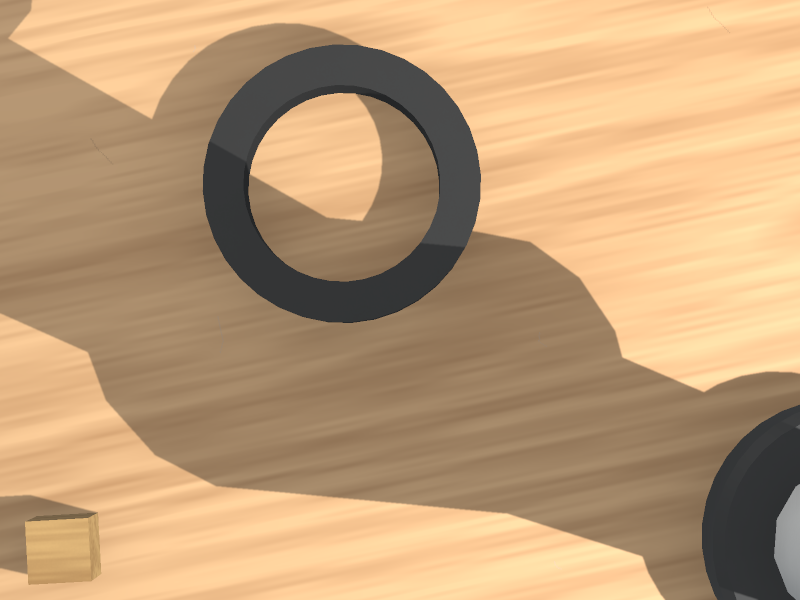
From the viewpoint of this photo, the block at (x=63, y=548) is 29.4 inches away.
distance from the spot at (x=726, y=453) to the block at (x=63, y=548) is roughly 10.3 inches
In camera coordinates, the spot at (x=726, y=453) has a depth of 30.3 inches.
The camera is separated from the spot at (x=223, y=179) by 29.5 inches.
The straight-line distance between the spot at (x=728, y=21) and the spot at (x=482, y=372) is 6.7 inches.
